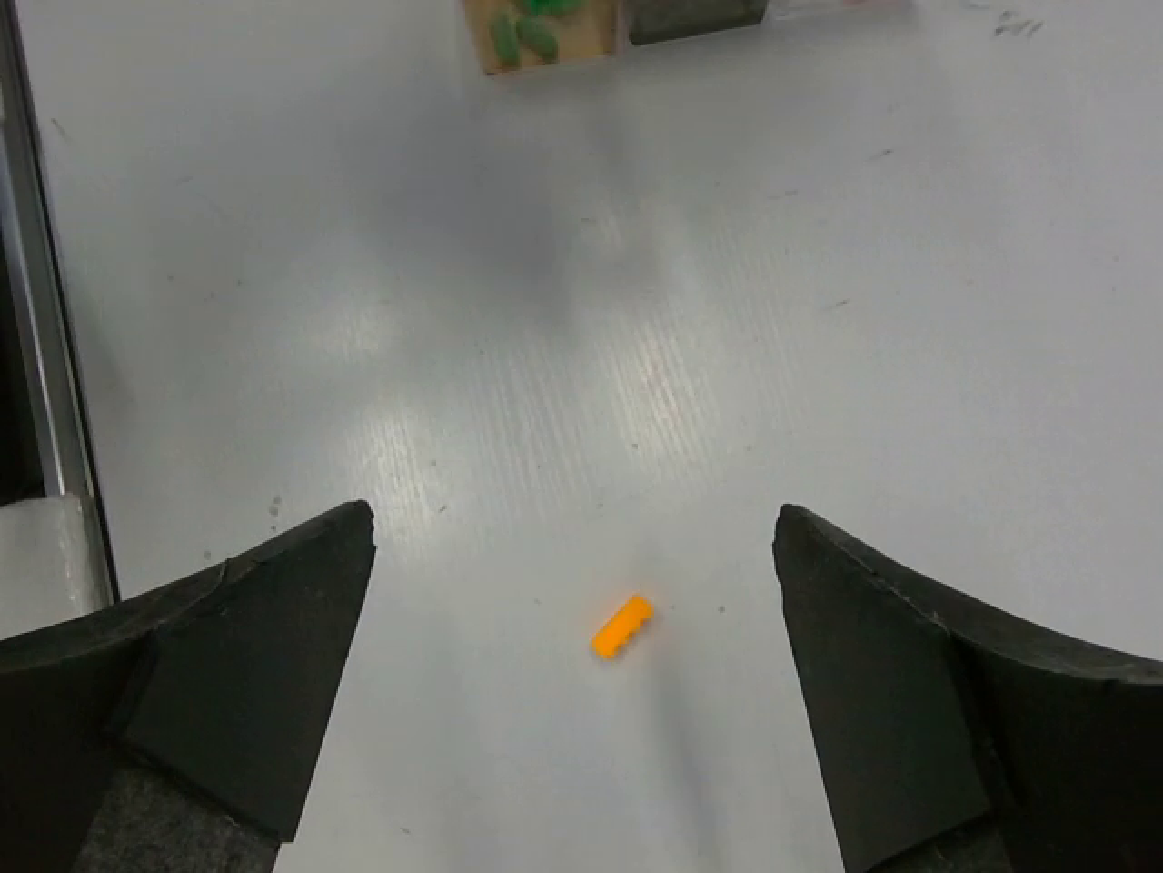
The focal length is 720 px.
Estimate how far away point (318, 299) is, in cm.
36.6
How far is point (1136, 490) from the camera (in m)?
0.341
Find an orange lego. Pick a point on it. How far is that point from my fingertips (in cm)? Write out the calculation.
Where the fingertips would meet: at (570, 520), depth ≈ 14.9 cm
Orange lego: at (636, 613), depth ≈ 32.9 cm
Ahead = object depth − fingertip depth = 32.9 − 14.9 = 18.0 cm
Right of the fingertips ≈ 2.4 cm
Down from the fingertips ≈ 6.5 cm
Total distance = √(ahead² + right² + down²) = √(18.0² + 2.4² + 6.5²) = 19.3 cm
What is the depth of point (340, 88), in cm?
38.3
